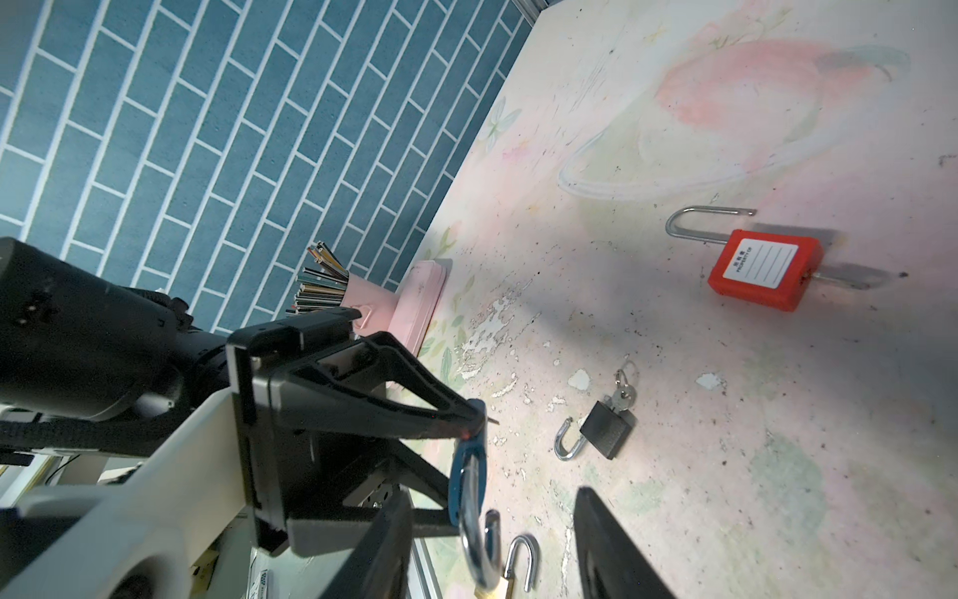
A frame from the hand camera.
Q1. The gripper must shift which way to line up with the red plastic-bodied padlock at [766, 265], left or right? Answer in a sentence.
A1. Relative to the gripper, the red plastic-bodied padlock at [766, 265] is on the right.

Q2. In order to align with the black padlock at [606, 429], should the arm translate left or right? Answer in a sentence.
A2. Horizontally, the black padlock at [606, 429] is offset from the gripper to the right.

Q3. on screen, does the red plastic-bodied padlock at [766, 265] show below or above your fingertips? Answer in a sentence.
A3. In the picture, the red plastic-bodied padlock at [766, 265] is above the fingertips.

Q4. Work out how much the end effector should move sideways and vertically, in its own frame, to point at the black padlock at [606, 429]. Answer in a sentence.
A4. To line the gripper up with the black padlock at [606, 429] in its own frame, it should move 9.3cm to the right and 10.1cm down.

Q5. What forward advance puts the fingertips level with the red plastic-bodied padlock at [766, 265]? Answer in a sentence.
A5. The axial distance from the jaws to the red plastic-bodied padlock at [766, 265] is 13.4cm.

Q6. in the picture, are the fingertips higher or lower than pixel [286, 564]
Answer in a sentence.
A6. In the picture, the fingertips appear higher than pixel [286, 564].

